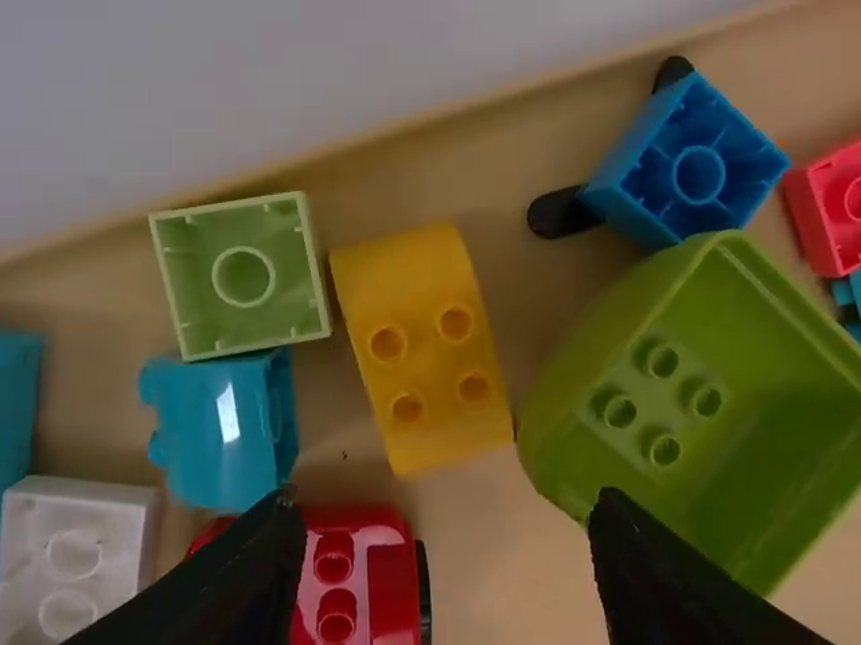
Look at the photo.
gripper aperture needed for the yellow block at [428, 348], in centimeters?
3.3 centimeters.
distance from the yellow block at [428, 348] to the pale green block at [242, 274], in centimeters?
4.6 centimeters.
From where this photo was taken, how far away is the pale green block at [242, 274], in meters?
0.119 meters.
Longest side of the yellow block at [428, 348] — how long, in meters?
0.059 meters.
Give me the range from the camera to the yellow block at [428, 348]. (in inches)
4.9 inches.
